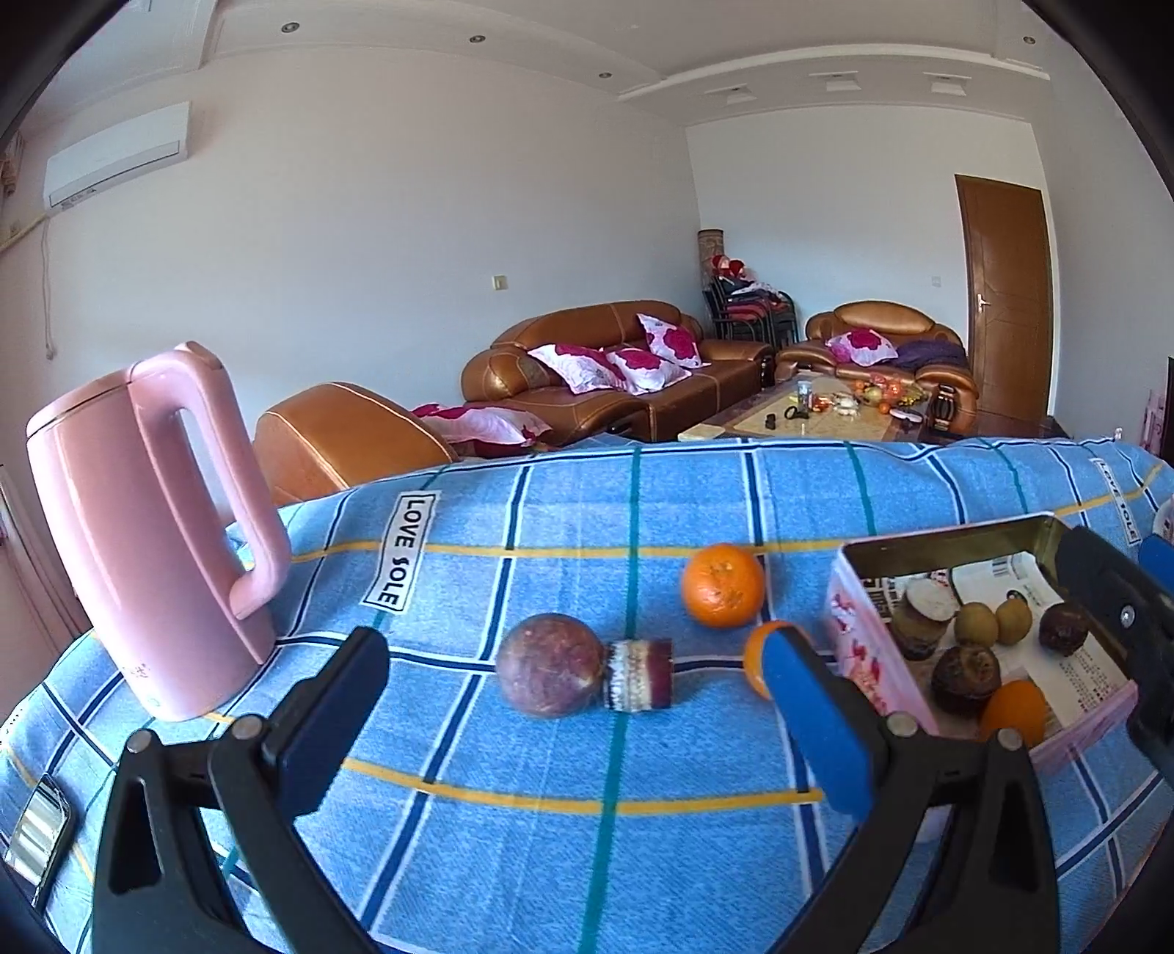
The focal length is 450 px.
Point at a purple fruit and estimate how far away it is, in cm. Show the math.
Position in the image: (552, 657)
Edges: (495, 665), (604, 665)
Span in the image = 604 - 495 = 109 px
Actual span: about 4.7 cm
Distance = focal length * actual span / span in the image = 450 * 4.7 / 109 = 19.4 cm
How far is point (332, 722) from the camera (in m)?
0.07
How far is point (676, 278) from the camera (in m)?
3.64
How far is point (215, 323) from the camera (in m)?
1.41
